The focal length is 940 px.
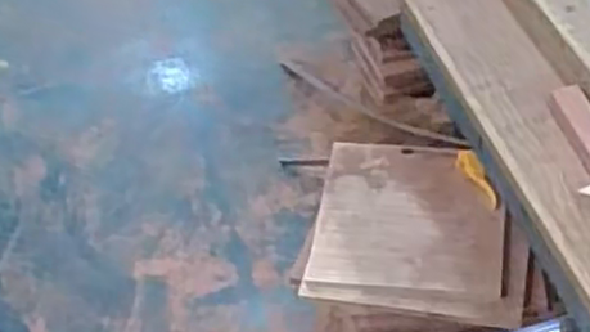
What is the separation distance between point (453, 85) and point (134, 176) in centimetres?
114.2

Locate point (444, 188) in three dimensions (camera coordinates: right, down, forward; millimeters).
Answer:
(258, 38, 1607)

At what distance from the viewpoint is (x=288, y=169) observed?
198.6 centimetres

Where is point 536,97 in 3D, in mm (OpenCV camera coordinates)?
(245, -71, 938)

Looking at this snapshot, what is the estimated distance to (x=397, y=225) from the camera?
1.56m

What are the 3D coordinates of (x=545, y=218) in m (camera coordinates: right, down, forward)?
(0.226, 0.046, 0.824)

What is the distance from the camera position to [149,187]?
1.98 m

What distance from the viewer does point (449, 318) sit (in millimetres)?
1446

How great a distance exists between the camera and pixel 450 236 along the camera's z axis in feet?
5.08

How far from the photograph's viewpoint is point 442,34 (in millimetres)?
1058

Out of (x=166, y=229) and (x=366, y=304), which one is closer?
(x=366, y=304)

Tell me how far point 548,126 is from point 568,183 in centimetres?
8.9

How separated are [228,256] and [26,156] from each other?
19.22 inches

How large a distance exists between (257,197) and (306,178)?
0.11m

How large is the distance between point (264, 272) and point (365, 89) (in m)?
0.46

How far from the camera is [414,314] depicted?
1459mm

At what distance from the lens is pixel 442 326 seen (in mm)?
1463

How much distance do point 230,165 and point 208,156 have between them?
0.200 feet

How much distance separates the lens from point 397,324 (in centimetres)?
147.5
